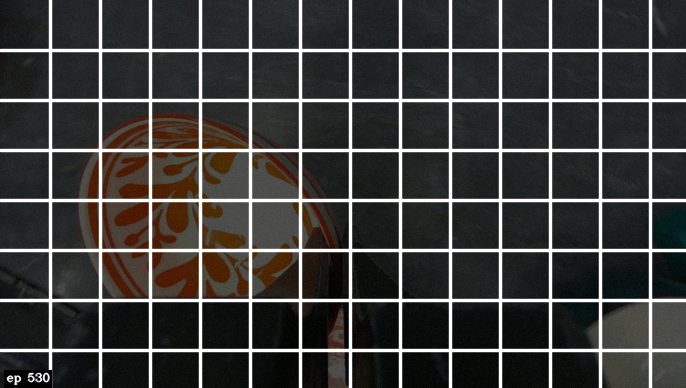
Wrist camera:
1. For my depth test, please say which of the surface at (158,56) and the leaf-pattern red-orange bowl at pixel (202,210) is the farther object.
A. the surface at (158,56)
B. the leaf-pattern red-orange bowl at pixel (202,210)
A.
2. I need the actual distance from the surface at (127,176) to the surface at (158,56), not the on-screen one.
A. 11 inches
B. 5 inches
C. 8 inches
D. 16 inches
B.
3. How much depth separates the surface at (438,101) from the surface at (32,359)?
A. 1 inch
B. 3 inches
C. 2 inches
C.
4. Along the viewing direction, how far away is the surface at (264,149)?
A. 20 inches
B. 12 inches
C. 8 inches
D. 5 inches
D.
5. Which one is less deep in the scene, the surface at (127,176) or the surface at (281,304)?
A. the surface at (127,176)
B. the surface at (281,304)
B.
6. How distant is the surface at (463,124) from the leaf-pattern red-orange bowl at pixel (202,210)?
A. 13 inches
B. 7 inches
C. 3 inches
B.
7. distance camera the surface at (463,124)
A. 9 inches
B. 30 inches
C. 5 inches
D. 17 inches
A.
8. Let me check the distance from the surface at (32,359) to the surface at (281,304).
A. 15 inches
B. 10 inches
A.
